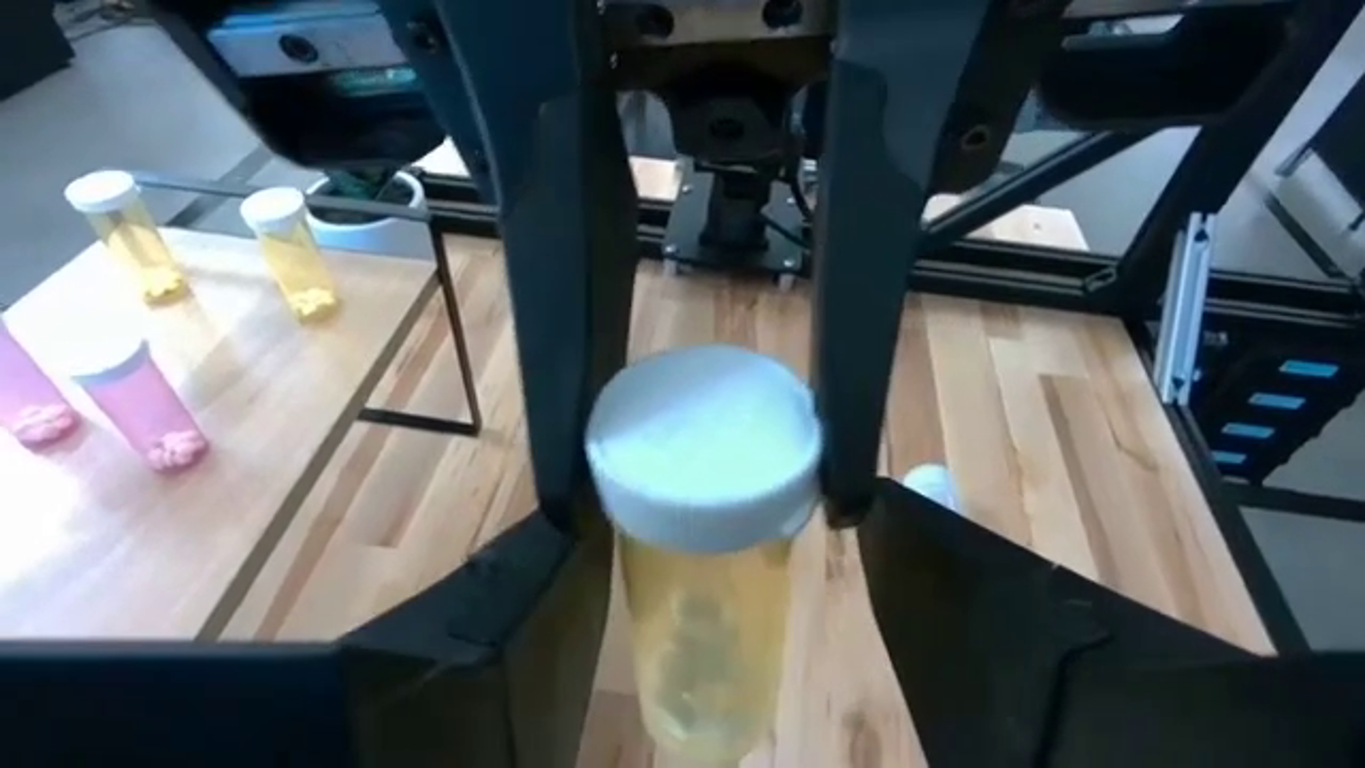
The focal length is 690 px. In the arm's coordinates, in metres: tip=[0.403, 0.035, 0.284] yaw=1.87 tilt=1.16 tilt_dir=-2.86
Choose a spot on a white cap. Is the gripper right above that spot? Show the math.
White cap: at (704, 425)
Spot straight below the gripper: (750, 510)
Gap right in the picture: about -0.009 m
Gap up in the picture: about -0.001 m
Picture right, in the arm's axes = (cos(yaw), sin(yaw)) = (cos(1.87), sin(1.87)) = (-0.295, 0.956)
Picture up, in the arm's axes = (-sin(yaw), cos(yaw)) = (-0.956, -0.295)
Move = gap right * picture right + gap up * picture up = -0.009 * (-0.295, 0.956) + (-0.001) * (-0.956, -0.295) = (0.004, -0.008) m
New position = tip + move = (0.403, 0.035) + (0.004, -0.008) = (0.407, 0.027) m
Distance to move = sqrt(0.004^2 + (-0.008)^2) = 0.009 m
Lined up (within 0.02 m)? 0.009 < 0.02, so yes
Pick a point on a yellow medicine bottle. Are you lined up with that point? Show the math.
Yellow medicine bottle: at (271, 210)
Spot straight below the gripper: (750, 510)
Gap right in the picture: about -0.204 m
Gap up in the picture: about 0.229 m
Picture right, in the arm's axes = (cos(yaw), sin(yaw)) = (cos(1.87), sin(1.87)) = (-0.295, 0.956)
Picture up, in the arm's axes = (-sin(yaw), cos(yaw)) = (-0.956, -0.295)
Move = gap right * picture right + gap up * picture up = -0.204 * (-0.295, 0.956) + 0.229 * (-0.956, -0.295) = (-0.159, -0.263) m
New position = tip + move = (0.403, 0.035) + (-0.159, -0.263) = (0.244, -0.228) m
Distance to move = sqrt((-0.159)^2 + (-0.263)^2) = 0.307 m
Lined up (within 0.02 m)? 0.307 >= 0.02, so no
